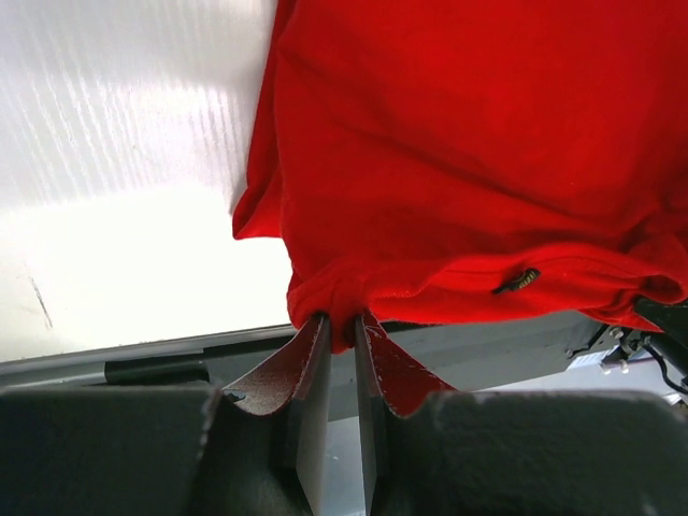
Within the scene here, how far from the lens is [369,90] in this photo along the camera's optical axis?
182mm

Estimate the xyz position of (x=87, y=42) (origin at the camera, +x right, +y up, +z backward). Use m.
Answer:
(-0.094, 0.087, -0.158)

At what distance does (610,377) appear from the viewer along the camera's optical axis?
0.58 metres

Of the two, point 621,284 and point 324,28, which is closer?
point 324,28

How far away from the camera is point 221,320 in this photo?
288 mm

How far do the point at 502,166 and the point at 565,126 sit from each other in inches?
1.45

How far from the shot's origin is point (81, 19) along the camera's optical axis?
6.03 inches

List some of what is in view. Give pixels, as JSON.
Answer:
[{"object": "small dark tag", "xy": [520, 283]}]

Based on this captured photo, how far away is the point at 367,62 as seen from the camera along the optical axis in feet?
0.58

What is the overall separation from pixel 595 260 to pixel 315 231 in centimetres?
15.1

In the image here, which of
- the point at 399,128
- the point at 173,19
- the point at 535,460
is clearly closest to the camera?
the point at 535,460

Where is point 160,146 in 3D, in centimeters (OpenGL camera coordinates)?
(-8.1, 5.7, -19.3)

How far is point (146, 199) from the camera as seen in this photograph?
21.0cm

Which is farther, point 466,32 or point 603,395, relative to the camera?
point 466,32

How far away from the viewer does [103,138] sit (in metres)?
0.18

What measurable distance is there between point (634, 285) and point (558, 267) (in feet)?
0.16

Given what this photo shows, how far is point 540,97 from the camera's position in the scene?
0.20 m

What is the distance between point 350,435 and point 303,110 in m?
0.38
